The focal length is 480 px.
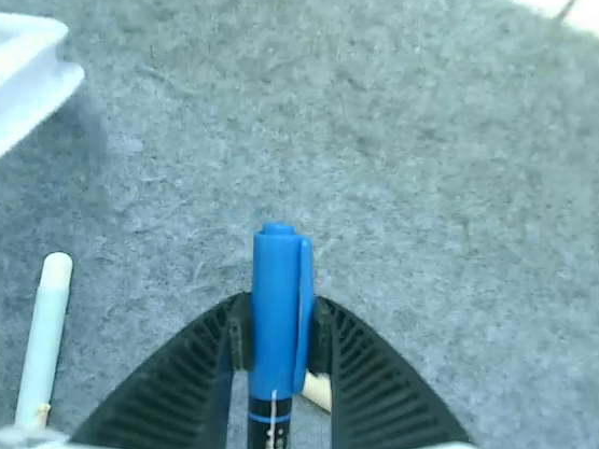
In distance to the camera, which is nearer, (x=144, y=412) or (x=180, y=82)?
(x=144, y=412)

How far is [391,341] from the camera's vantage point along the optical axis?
21.1 centimetres

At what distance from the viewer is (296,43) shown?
0.213m

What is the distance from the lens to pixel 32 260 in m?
0.217

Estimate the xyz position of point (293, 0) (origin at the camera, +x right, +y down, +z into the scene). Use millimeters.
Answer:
(-3, -98, 213)

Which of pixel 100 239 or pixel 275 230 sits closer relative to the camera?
pixel 275 230

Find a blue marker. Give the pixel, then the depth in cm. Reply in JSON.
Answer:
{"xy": [279, 293], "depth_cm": 11.8}

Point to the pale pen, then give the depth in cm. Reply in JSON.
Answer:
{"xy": [44, 330], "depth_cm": 20.9}

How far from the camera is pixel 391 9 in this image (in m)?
0.211

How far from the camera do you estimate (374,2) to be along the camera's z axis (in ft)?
0.694

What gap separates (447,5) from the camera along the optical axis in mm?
210

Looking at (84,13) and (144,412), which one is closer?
(144,412)

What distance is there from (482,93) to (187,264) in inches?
5.85

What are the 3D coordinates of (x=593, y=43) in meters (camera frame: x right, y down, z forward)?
(0.128, -0.079, 0.208)

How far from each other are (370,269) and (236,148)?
7.9 cm

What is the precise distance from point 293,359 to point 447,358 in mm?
113

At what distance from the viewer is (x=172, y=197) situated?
214 mm

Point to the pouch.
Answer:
(4, 67)

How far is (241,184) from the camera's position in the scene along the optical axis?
213 mm

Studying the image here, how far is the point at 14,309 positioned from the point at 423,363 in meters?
0.181
